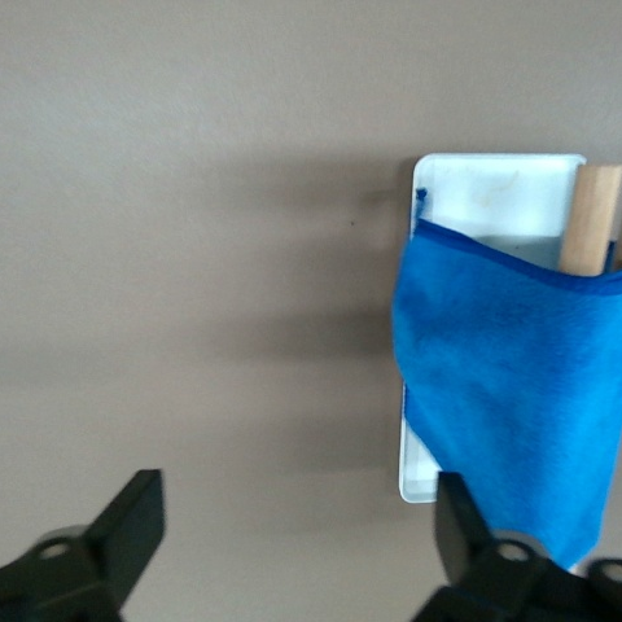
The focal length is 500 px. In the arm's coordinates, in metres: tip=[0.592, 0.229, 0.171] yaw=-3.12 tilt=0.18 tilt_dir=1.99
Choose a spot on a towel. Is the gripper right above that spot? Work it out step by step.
Towel: at (521, 353)
Where the gripper would land: (295, 343)
Offset right in the picture ≈ 0.099 m
Offset up in the picture ≈ 0.029 m
Picture right, in the arm's axes = (cos(yaw), sin(yaw)) = (cos(-3.12), sin(-3.12)) = (-1.000, -0.022)
Picture up, in the arm's axes = (-sin(yaw), cos(yaw)) = (0.022, -1.000)
Move = offset right × picture right + offset up × picture up = 0.099 × (-1.000, -0.022) + 0.029 × (0.022, -1.000) = (-0.098, -0.031) m
New position = tip + move = (0.592, 0.229) + (-0.098, -0.031) = (0.494, 0.198) m
Distance to move = √((-0.098)² + (-0.031)²) = 0.103 m
Lined up (within 0.02 m)? 0.103 ≥ 0.02, so no
